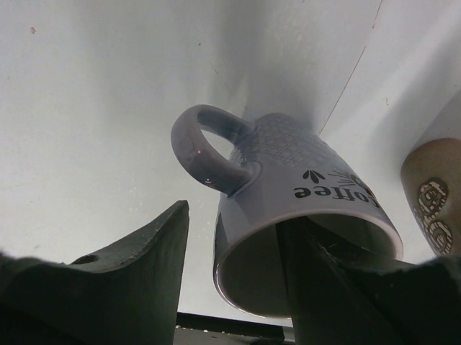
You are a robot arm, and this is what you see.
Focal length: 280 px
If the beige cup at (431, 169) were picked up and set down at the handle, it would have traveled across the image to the left.
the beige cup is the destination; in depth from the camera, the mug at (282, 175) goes farther
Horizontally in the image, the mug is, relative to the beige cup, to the left.
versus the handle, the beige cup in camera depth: farther
